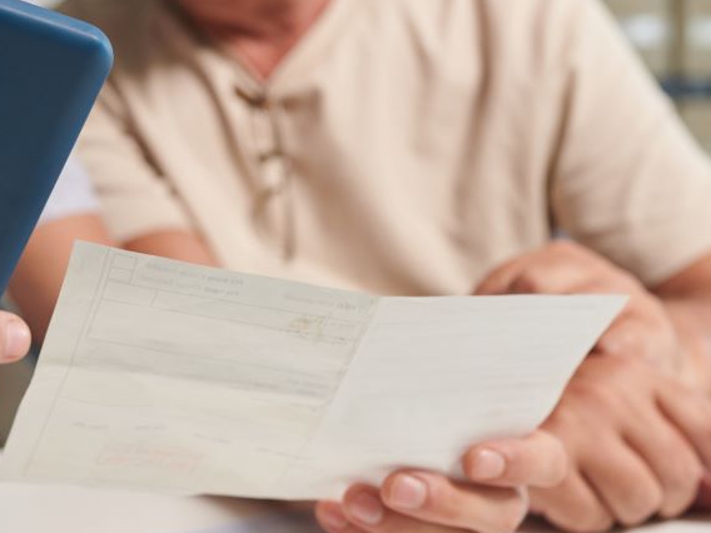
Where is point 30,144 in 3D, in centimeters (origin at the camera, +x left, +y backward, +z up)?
(13, -50, 5)

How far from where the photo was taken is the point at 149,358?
0.56 metres

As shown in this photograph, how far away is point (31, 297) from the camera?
3.75 ft

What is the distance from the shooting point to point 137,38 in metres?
1.36

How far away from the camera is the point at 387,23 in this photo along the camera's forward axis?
1.37 meters

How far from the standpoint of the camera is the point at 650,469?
85cm

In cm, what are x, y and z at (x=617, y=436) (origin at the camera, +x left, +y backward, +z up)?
(-16, -84, -11)

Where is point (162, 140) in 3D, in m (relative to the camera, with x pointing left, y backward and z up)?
(0.20, -1.31, 0.13)

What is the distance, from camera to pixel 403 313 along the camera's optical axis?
23.0 inches

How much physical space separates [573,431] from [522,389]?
0.59ft

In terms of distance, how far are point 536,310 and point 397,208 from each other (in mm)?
725

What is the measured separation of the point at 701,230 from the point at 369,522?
75 cm

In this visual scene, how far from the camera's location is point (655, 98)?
1.42 metres

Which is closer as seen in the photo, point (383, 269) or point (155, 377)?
point (155, 377)

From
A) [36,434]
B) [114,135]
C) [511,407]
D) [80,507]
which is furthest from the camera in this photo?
[114,135]

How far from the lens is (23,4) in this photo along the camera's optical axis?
462 millimetres

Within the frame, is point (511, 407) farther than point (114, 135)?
No

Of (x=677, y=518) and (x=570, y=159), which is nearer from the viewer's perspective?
(x=677, y=518)

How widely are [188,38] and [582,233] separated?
461 millimetres

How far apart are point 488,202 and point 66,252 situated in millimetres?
466

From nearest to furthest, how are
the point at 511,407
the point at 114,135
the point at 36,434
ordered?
the point at 36,434
the point at 511,407
the point at 114,135

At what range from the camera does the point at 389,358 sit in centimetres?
60

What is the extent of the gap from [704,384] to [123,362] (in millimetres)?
647
